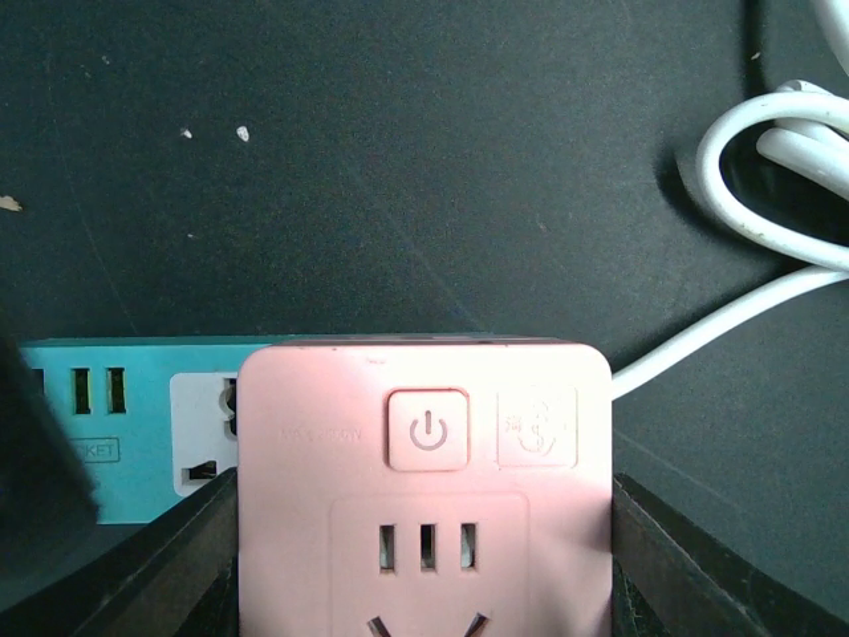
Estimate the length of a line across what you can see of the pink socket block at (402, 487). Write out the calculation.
Actual size: about 5.8 cm
Opposite edges: (238, 487), (610, 487)
Size in the image = 610 - 238 = 372 px
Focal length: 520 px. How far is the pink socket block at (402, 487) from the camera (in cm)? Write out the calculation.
Depth = focal length * actual size / size in the image = 520 * 5.8 / 372 = 8.1 cm
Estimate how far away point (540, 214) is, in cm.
16.7
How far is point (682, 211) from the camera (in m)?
0.17
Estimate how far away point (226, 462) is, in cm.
14.2
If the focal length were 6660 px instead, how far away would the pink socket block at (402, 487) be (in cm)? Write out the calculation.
Depth = focal length * actual size / size in the image = 6660 * 5.8 / 372 = 103.8 cm
